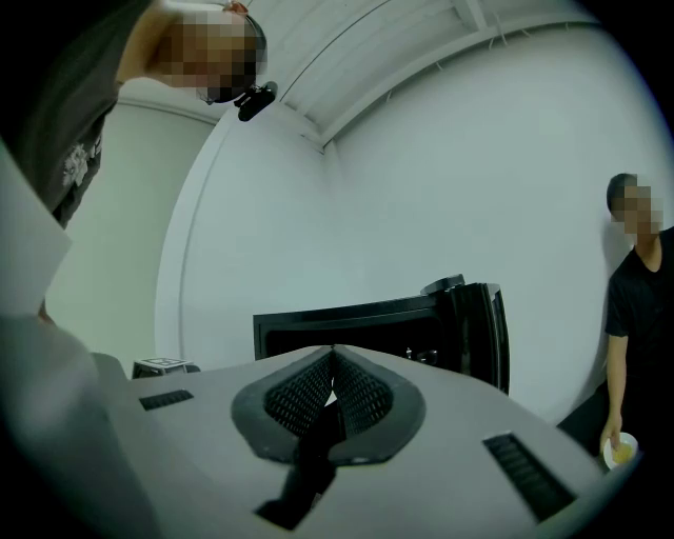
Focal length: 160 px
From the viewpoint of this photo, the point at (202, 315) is 50.3 cm away.
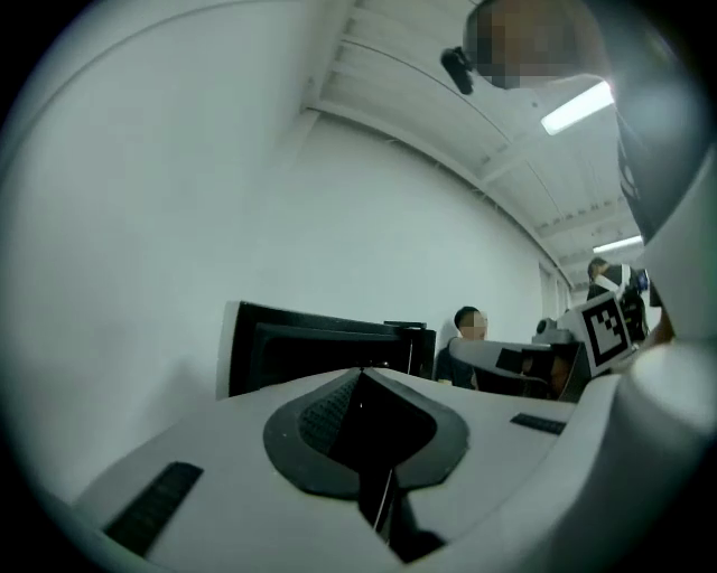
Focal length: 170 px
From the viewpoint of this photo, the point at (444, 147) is 133.5 cm away.
